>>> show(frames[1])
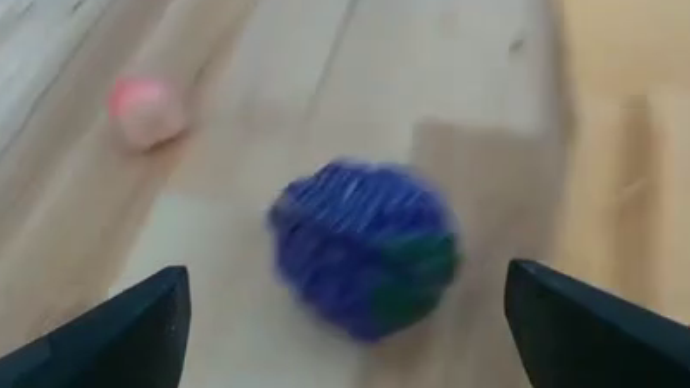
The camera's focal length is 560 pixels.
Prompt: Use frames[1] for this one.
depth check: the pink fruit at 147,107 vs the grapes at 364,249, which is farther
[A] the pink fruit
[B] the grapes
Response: A

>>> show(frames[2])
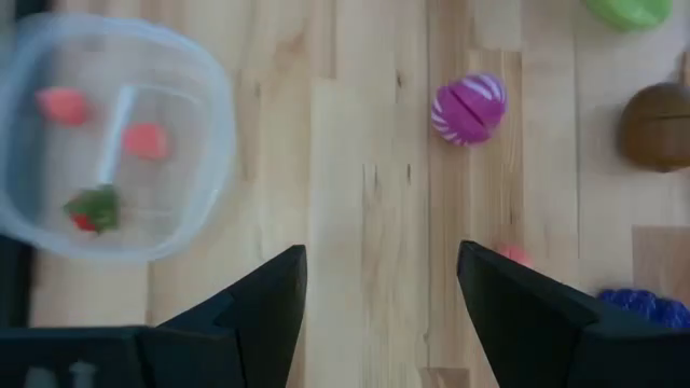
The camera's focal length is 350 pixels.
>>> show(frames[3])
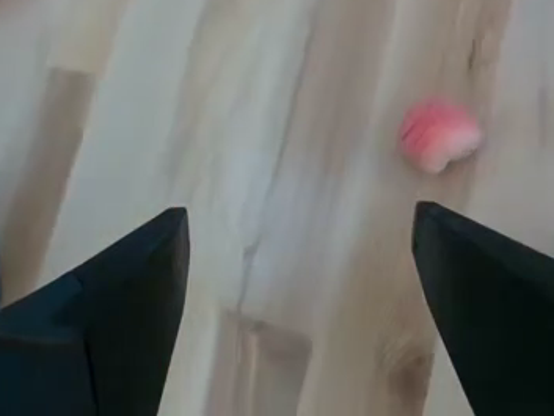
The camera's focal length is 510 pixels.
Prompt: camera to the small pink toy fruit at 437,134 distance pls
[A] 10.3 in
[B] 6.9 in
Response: B

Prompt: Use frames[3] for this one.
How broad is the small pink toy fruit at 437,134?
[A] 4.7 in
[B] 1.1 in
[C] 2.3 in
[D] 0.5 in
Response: B

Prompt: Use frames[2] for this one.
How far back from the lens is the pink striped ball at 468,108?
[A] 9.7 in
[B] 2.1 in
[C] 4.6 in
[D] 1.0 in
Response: A

